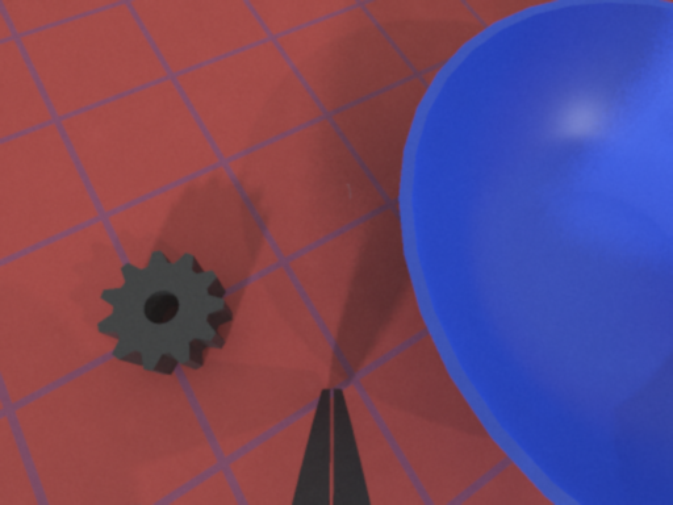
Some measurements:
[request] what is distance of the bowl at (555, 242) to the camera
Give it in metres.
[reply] 0.142 metres
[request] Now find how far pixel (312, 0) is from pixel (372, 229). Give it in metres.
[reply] 0.106 metres
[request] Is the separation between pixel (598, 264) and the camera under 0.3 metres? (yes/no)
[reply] yes
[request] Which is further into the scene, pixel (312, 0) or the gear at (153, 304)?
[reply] pixel (312, 0)
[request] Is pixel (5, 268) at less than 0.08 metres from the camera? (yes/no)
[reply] no
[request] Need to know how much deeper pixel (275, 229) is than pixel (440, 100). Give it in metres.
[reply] 0.026 metres
